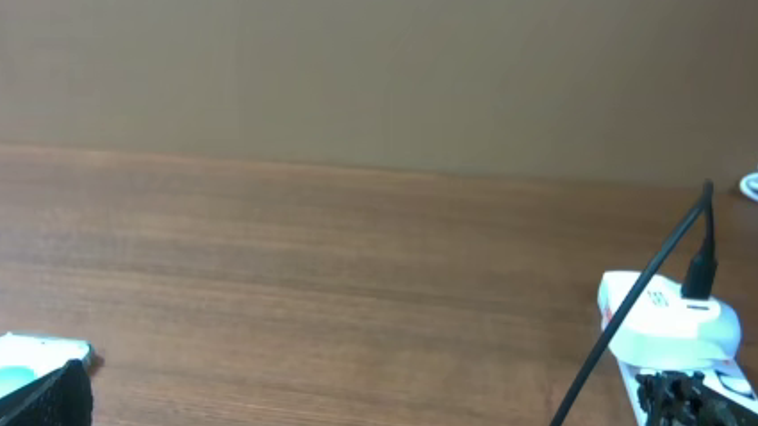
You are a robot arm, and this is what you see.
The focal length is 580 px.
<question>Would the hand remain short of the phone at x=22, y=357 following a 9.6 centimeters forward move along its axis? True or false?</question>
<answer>True.</answer>
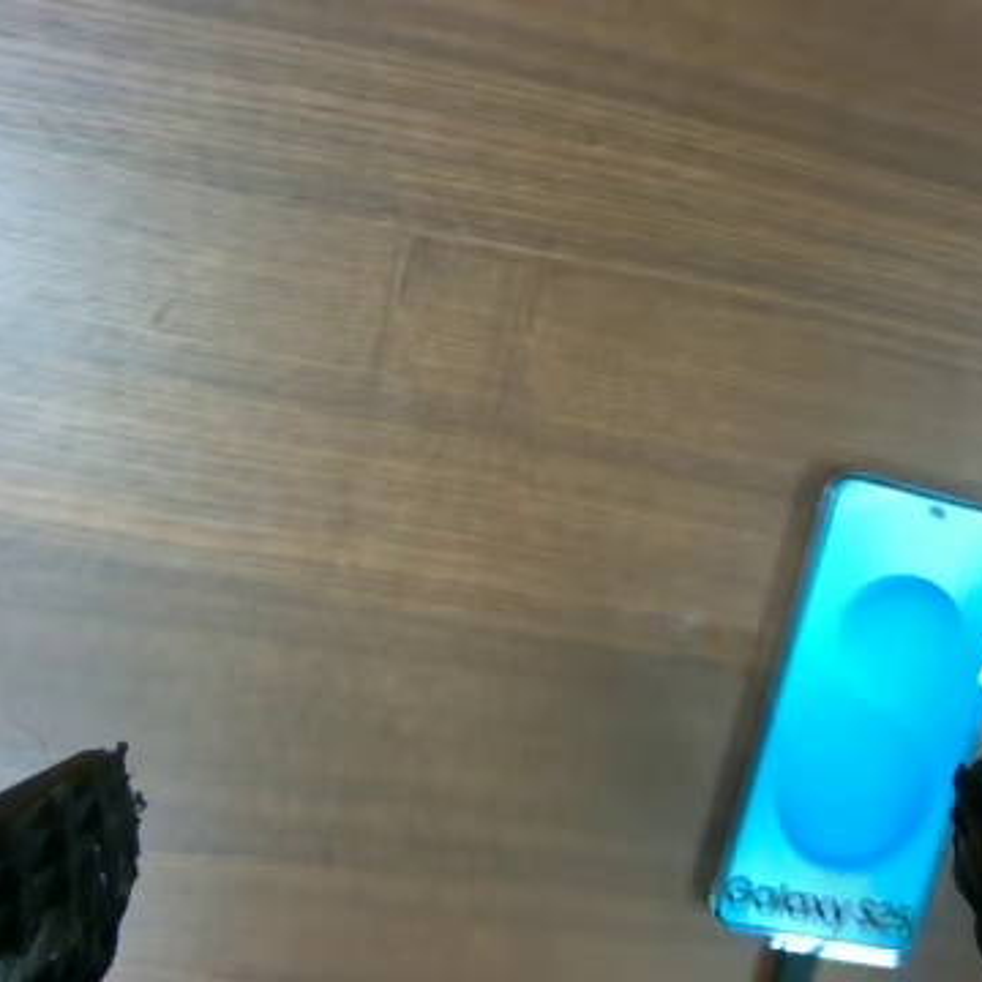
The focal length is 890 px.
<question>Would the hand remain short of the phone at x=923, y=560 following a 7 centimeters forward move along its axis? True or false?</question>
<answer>True.</answer>
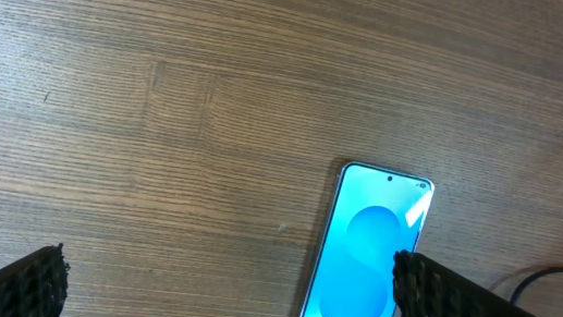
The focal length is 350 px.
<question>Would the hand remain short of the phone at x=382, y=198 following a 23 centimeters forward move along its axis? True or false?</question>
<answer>False.</answer>
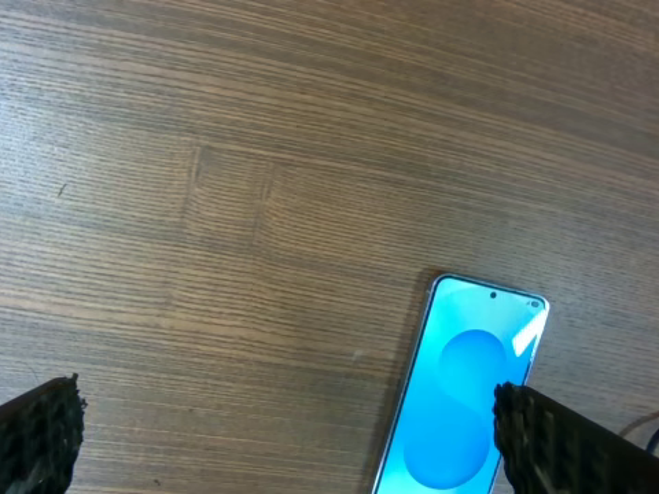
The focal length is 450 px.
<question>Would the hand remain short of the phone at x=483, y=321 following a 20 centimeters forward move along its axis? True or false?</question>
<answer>False.</answer>
